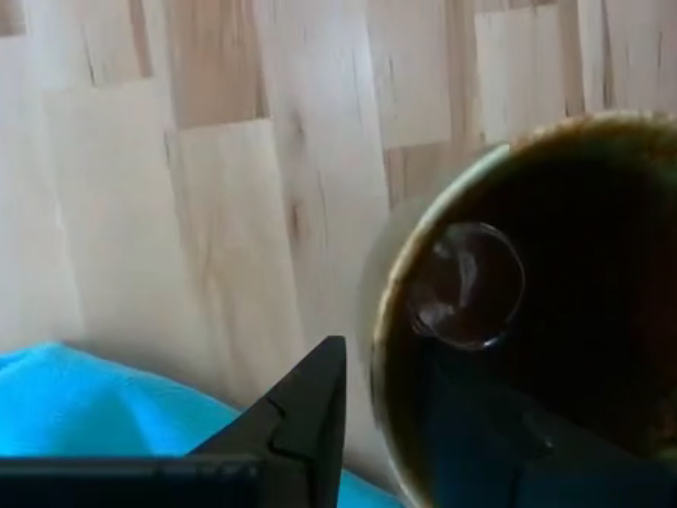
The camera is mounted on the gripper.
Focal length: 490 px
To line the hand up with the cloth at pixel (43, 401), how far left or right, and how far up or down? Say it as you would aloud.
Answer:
left five inches and down two inches
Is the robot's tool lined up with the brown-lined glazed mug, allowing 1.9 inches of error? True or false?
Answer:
false
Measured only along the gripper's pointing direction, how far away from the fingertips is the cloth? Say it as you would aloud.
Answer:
two inches
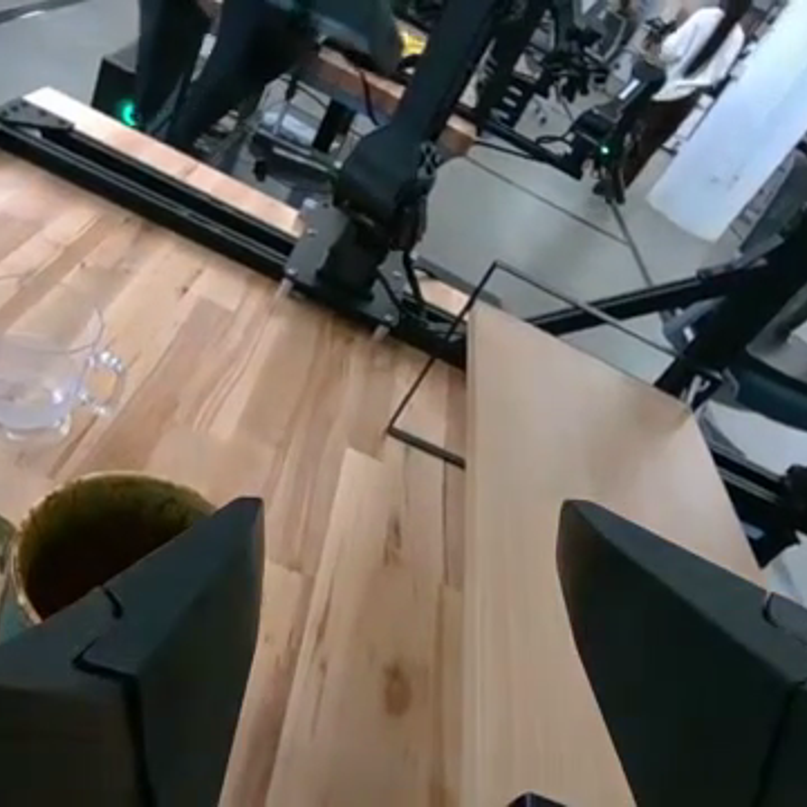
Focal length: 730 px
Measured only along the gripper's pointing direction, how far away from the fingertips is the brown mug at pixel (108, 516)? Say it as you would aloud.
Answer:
eight inches
